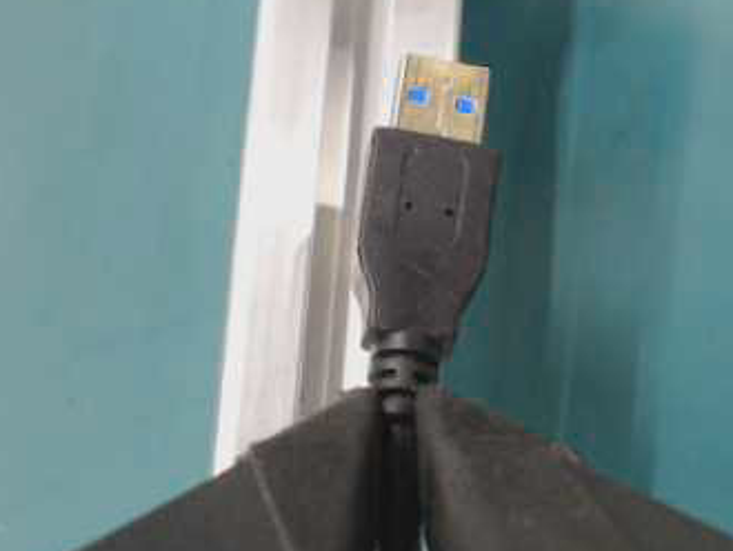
If I'm looking through this camera, how far away is the plug? (Unit: cm)
Answer:
16 cm from the camera.
